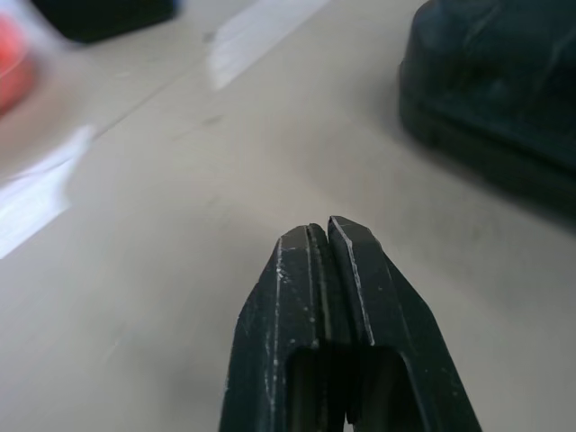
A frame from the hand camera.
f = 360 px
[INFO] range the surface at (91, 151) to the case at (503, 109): 20.7 cm
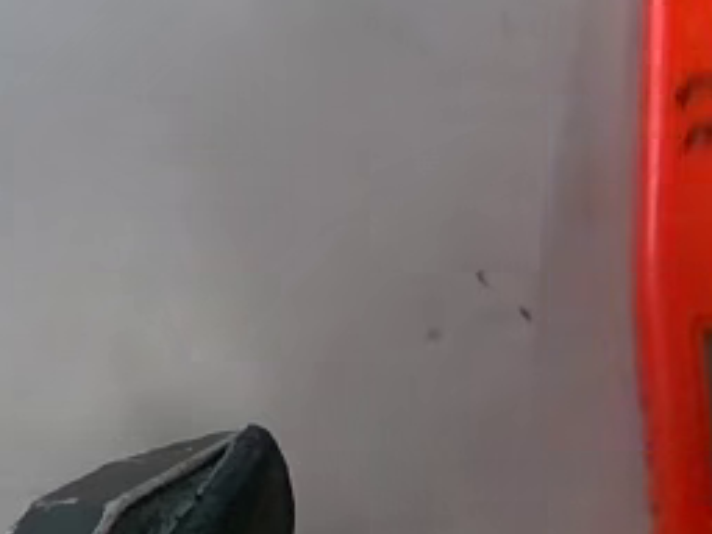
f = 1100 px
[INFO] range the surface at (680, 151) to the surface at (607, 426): 2.7 cm
